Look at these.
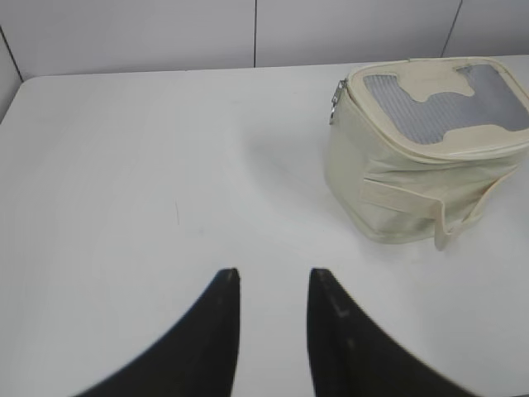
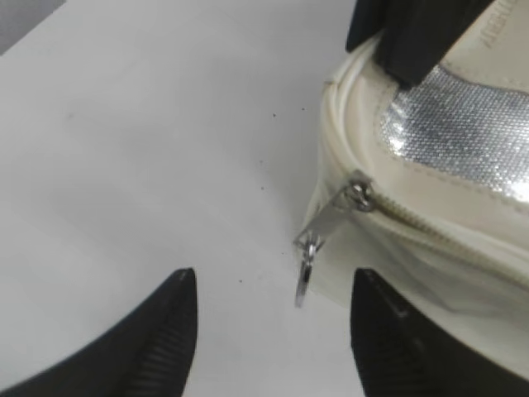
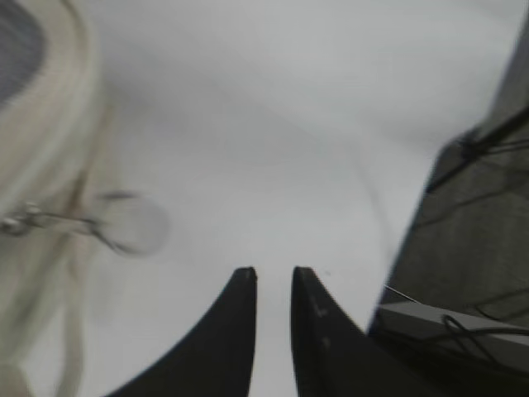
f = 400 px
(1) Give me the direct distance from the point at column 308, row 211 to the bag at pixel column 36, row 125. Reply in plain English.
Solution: The bag at pixel column 36, row 125 lies at a distance from the point at column 308, row 211 of about 165 millimeters.
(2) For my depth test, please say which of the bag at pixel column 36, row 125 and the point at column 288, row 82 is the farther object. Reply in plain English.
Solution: Comparing how far the bag at pixel column 36, row 125 and the point at column 288, row 82 are from the camera, the farther is the point at column 288, row 82.
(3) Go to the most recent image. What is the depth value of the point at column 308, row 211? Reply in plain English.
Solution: The range from the camera to the point at column 308, row 211 is 257 millimeters.
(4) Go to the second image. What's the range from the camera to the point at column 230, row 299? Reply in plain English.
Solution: In camera coordinates, the point at column 230, row 299 has a depth of 218 millimeters.
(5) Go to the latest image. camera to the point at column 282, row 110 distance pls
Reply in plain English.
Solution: Along the camera's viewing axis, the point at column 282, row 110 is 278 millimeters out.
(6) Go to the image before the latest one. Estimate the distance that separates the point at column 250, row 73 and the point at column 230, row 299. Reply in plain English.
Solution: A string stretched from the point at column 250, row 73 to the point at column 230, row 299 would measure 144 millimeters.
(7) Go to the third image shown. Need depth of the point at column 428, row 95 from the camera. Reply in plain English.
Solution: Along the camera's viewing axis, the point at column 428, row 95 is 302 millimeters out.
